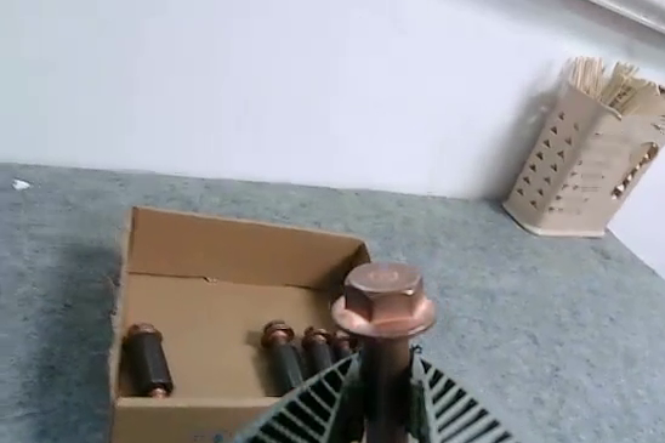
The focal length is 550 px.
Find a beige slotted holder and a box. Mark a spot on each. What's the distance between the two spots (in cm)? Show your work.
Beige slotted holder: pixel (591, 153), depth ≈ 62.5 cm
Box: pixel (206, 278), depth ≈ 37.2 cm
Gap across the image ≈ 38.4 cm
Depth gap = 62.5 − 37.2 = 25.3 cm
Distance = √(gap across the image² + depth gap²) = √(38.4² + 25.3²) = 46.0 cm
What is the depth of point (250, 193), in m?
0.499
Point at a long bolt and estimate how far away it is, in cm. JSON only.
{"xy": [384, 308], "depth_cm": 10.4}
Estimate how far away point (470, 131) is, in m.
0.606
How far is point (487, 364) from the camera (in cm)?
42.2
